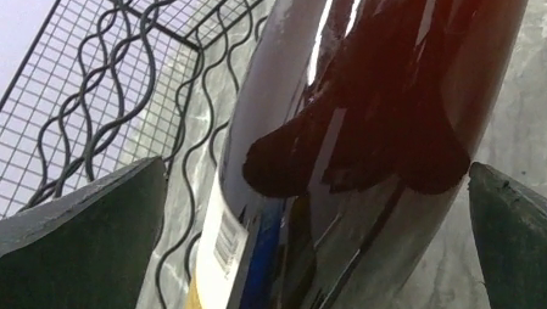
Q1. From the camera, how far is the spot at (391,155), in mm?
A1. about 121 mm

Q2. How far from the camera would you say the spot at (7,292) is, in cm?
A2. about 8.5 cm

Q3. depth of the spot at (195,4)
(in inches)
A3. about 27.5 in

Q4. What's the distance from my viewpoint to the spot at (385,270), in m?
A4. about 0.145 m

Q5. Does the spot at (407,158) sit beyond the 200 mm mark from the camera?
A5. no

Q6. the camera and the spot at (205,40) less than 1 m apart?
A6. yes

